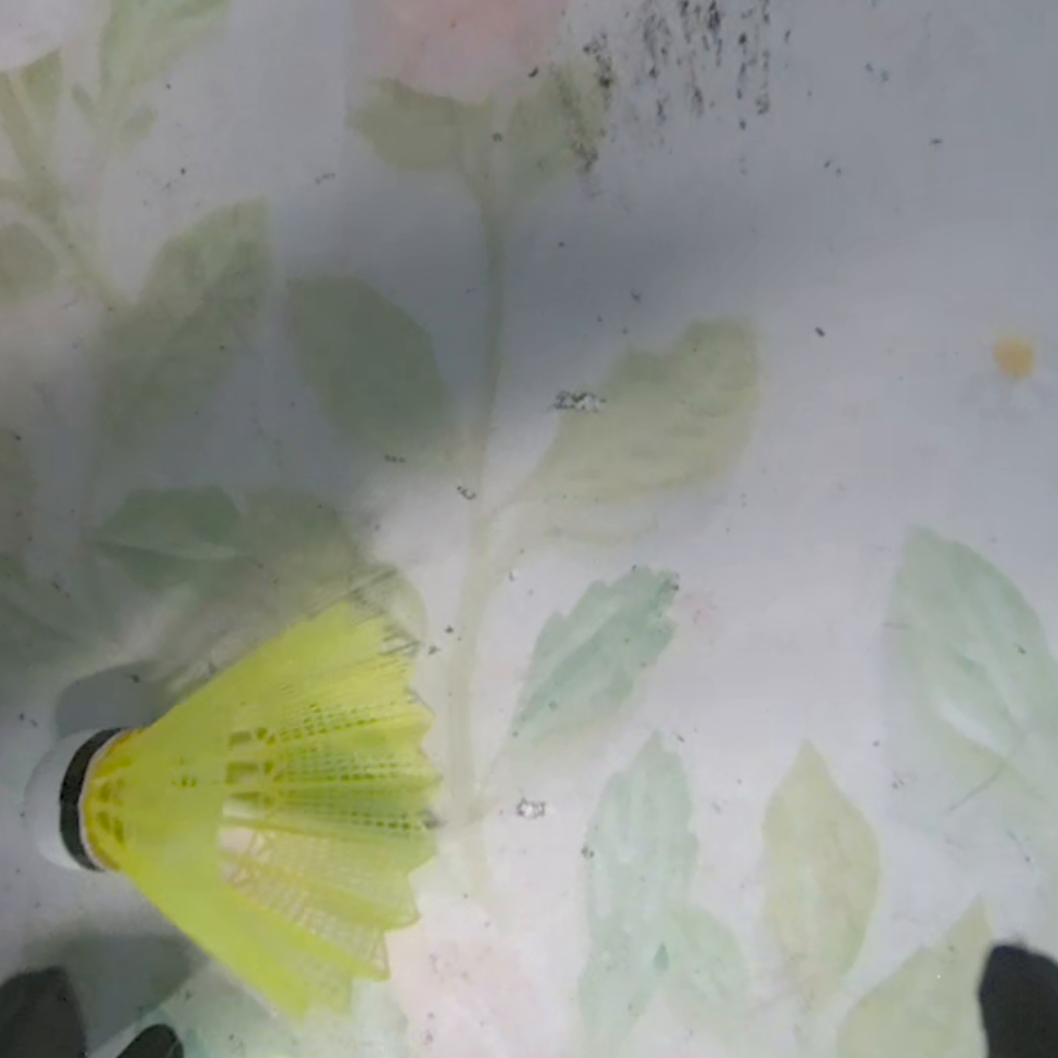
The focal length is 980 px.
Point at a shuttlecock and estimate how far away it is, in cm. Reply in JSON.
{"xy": [252, 809], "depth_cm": 19.9}
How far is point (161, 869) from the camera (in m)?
0.187
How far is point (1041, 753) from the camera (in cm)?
18.5
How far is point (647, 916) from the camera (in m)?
0.200
